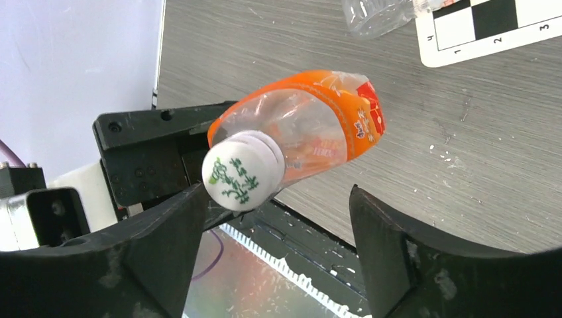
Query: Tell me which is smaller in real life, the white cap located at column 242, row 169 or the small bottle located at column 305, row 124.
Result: The white cap.
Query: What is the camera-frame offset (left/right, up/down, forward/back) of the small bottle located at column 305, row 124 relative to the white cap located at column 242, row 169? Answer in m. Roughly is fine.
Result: Right 0.03 m, up 0.02 m, forward 0.04 m.
